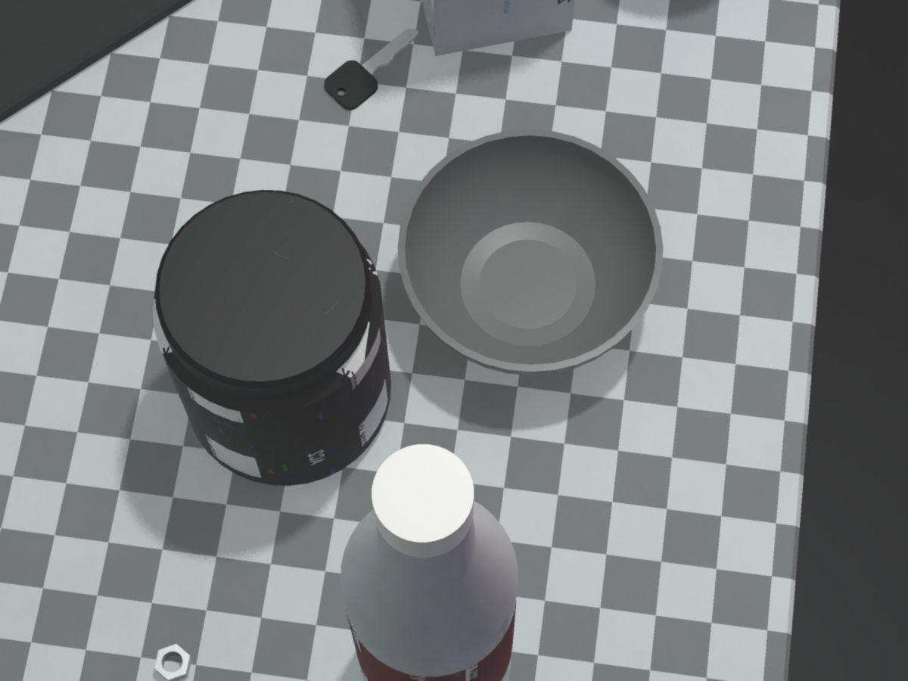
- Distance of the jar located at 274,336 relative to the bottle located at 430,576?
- 148 millimeters
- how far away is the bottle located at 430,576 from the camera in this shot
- 607 millimeters
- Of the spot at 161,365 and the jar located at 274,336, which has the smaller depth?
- the jar located at 274,336
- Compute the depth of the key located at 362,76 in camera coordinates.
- 888 millimeters
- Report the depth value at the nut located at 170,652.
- 790 millimeters
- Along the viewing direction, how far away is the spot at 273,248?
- 734 millimeters
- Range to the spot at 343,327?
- 722 millimeters
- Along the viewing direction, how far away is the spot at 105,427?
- 831 millimeters
